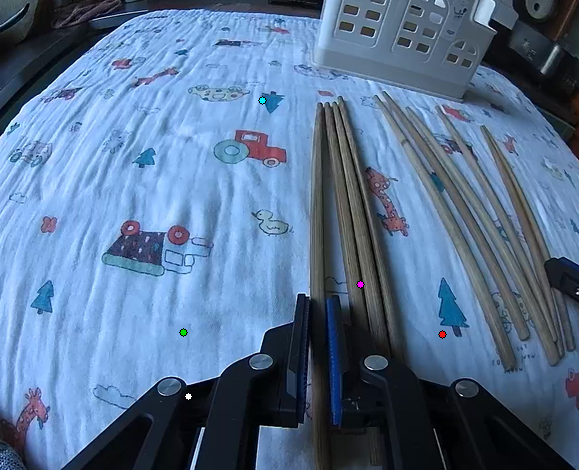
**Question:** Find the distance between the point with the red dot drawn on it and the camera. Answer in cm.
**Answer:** 12.8 centimeters

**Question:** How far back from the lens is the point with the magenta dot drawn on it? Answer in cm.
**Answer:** 13.8 centimeters

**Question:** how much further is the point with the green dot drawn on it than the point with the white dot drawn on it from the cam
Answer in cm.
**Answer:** 4.6 centimeters

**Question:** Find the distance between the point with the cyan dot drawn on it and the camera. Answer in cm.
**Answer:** 22.1 centimeters

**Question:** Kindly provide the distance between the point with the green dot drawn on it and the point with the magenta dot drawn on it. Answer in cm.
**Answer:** 8.4 centimeters

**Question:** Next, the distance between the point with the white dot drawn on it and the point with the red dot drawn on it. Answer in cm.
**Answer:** 11.9 centimeters

